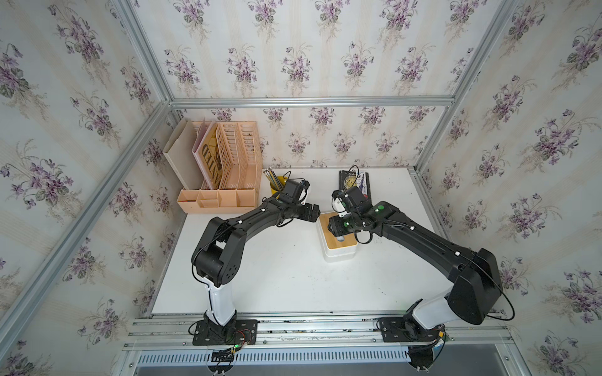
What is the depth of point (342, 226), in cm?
72.3
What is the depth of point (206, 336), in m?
0.73
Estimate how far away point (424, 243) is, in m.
0.49
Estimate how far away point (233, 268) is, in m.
0.50
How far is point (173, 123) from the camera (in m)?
1.00
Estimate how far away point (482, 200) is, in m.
0.87
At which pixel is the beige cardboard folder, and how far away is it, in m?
(178, 146), 0.888 m
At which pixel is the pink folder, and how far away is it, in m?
(205, 127), 1.037 m
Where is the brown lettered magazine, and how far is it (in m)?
(209, 148), 0.954 m
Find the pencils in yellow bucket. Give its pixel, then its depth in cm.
(272, 178), 98.8 cm
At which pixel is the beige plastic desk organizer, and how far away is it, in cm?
(230, 152), 117.0 cm
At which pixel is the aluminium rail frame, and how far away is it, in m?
(474, 344), 0.763 m
